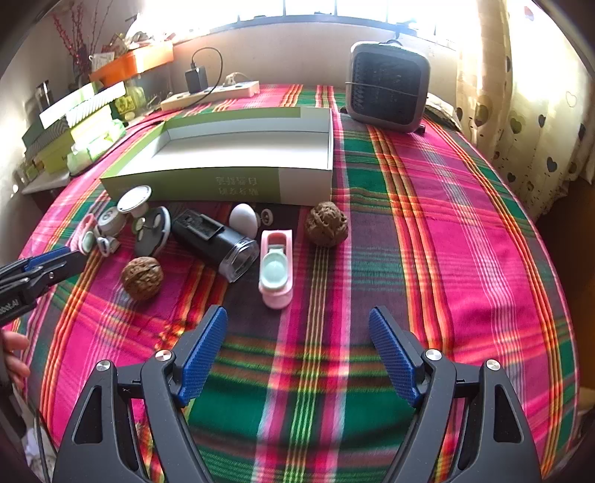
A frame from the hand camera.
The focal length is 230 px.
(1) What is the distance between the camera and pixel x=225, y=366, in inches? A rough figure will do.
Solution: Around 4 inches.
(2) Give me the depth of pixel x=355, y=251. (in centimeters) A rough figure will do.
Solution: Around 15 centimeters.
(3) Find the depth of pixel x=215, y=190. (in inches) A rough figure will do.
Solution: Around 7 inches.
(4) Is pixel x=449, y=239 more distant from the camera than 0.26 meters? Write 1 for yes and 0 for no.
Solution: 0
